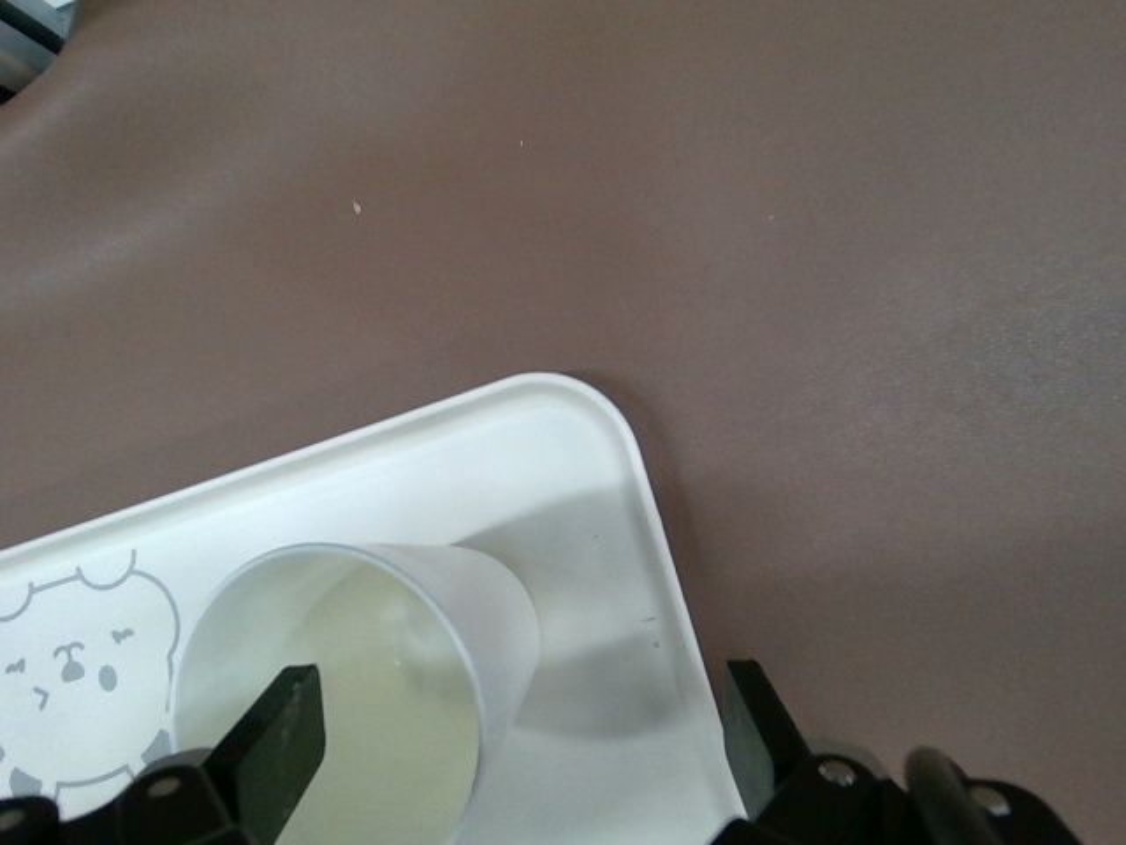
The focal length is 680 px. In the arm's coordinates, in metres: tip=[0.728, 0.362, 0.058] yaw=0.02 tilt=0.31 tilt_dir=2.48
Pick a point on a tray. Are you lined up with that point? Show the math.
Tray: pixel (521, 470)
Spot straight below the gripper: (522, 673)
Error right in the picture: about -0.018 m
Error up in the picture: about 0.049 m
Picture right, in the arm's axes = (cos(yaw), sin(yaw)) = (cos(0.02), sin(0.02)) = (1.000, 0.020)
Picture up, in the arm's axes = (-sin(yaw), cos(yaw)) = (-0.020, 1.000)
Move = error right * picture right + error up * picture up = -0.018 * (1.000, 0.020) + 0.049 * (-0.020, 1.000) = (-0.019, 0.049) m
New position = tip + move = (0.728, 0.362) + (-0.019, 0.049) = (0.709, 0.411) m
Length of the move = sqrt((-0.019)^2 + 0.049^2) = 0.053 m
Lined up (within 0.02 m)? 0.053 >= 0.02, so no
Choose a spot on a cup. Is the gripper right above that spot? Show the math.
Cup: pixel (419, 634)
Spot straight below the gripper: (522, 673)
Error right in the picture: about -0.051 m
Error up in the picture: about -0.004 m
Picture right, in the arm's axes = (cos(yaw), sin(yaw)) = (cos(0.02), sin(0.02)) = (1.000, 0.020)
Picture up, in the arm's axes = (-sin(yaw), cos(yaw)) = (-0.020, 1.000)
Move = error right * picture right + error up * picture up = -0.051 * (1.000, 0.020) + (-0.004) * (-0.020, 1.000) = (-0.051, -0.005) m
New position = tip + move = (0.728, 0.362) + (-0.051, -0.005) = (0.677, 0.357) m
Length of the move = sqrt((-0.051)^2 + (-0.005)^2) = 0.051 m
Lined up (within 0.02 m)? 0.051 >= 0.02, so no
